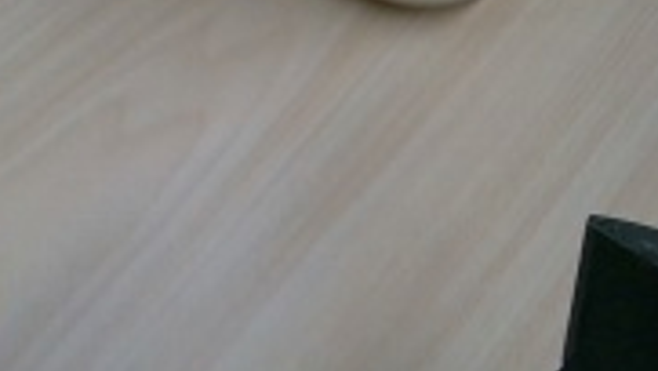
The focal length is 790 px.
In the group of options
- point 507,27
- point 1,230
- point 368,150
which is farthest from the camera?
point 507,27

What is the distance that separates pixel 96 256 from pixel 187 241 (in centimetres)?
2.3

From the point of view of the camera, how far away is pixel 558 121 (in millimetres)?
227

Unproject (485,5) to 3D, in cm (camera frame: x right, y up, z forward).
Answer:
(4.6, 5.4, 24.9)

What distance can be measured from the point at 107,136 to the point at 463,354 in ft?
0.351

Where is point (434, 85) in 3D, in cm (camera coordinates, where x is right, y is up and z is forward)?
(2.8, 2.8, 23.0)

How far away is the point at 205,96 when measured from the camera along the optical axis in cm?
22.0

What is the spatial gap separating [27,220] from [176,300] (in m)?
0.045

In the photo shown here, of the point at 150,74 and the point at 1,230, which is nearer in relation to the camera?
the point at 1,230

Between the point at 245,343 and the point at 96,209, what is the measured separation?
2.08 inches

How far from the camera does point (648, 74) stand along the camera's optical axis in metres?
0.240

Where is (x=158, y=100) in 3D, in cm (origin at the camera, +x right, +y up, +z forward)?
(-4.8, 2.4, 21.8)

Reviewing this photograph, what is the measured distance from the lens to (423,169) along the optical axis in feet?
0.701

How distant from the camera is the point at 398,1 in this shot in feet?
0.808

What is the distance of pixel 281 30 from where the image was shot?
0.236 metres

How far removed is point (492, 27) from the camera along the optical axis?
0.244 metres

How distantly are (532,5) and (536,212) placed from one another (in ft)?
0.244

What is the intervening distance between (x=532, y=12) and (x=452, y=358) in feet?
0.382

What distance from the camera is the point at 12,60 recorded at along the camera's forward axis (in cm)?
22.0

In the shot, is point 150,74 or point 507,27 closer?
point 150,74

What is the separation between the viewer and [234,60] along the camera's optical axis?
0.748 feet

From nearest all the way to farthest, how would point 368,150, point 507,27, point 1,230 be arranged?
point 1,230, point 368,150, point 507,27

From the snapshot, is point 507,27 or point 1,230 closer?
point 1,230
